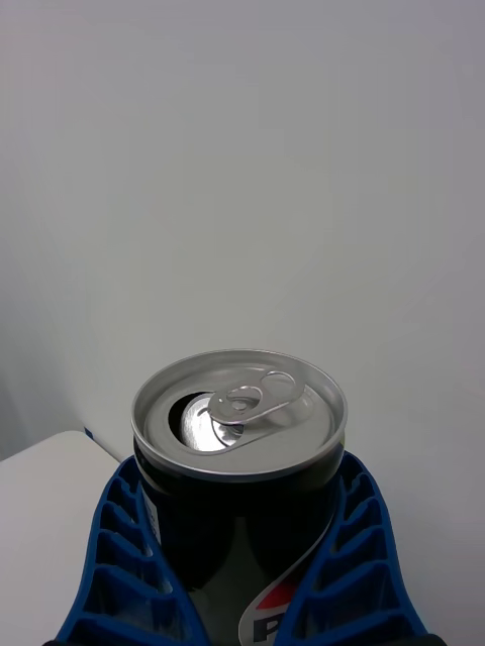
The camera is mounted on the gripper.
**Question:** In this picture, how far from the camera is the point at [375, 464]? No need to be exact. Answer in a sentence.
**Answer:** The point at [375, 464] sits about 293 mm away.

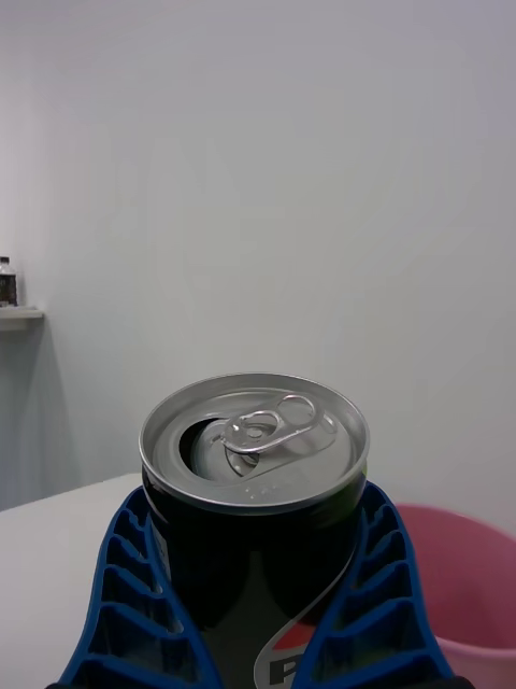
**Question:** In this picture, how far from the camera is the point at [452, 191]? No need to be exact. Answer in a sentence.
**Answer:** The point at [452, 191] sits about 444 mm away.

